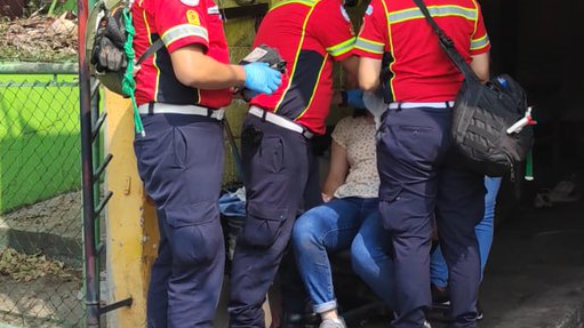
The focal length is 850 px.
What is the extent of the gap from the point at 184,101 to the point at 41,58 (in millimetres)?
3039

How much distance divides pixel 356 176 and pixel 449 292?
73 cm

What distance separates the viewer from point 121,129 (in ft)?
13.8

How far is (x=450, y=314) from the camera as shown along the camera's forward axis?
154 inches

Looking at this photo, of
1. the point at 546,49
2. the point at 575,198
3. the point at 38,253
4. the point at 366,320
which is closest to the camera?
the point at 366,320

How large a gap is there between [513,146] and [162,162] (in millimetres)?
1441

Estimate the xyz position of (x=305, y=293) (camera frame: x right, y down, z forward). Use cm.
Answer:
(7, 65, 429)

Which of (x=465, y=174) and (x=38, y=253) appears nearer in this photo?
(x=465, y=174)

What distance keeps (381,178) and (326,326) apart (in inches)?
29.3

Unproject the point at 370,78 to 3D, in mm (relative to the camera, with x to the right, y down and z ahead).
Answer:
(357, -388, 3841)

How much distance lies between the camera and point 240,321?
3.87 meters

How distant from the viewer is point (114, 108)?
421 centimetres

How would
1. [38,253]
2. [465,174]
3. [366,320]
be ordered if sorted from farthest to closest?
1. [38,253]
2. [366,320]
3. [465,174]

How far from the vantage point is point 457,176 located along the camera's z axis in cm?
376

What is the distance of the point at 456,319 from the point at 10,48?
4.10 meters

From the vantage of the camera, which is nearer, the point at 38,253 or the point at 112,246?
the point at 112,246

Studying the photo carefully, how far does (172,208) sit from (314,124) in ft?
3.25

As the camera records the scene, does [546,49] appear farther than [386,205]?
Yes

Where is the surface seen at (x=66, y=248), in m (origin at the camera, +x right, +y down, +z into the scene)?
(-1.63, 0.61, 6.20)

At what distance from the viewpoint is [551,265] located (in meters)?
5.72

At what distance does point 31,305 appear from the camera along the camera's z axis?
5.61 meters

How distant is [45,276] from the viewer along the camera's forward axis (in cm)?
618

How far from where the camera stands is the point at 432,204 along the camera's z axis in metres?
3.77
